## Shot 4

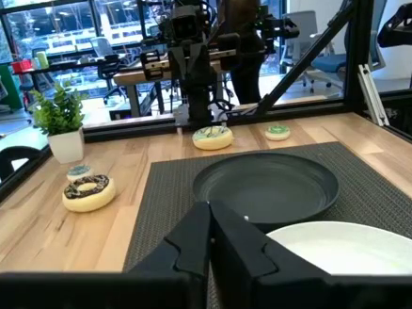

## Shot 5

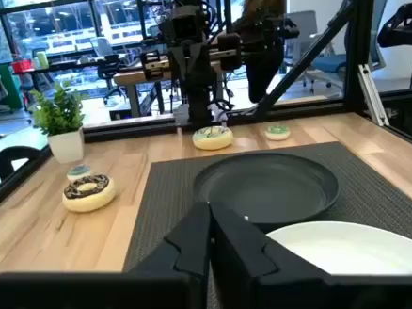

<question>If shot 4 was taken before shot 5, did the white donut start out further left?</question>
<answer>yes</answer>
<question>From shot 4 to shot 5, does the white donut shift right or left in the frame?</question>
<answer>right</answer>
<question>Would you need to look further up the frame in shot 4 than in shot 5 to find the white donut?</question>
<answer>no</answer>
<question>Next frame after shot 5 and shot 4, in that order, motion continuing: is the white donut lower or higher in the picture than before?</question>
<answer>lower</answer>
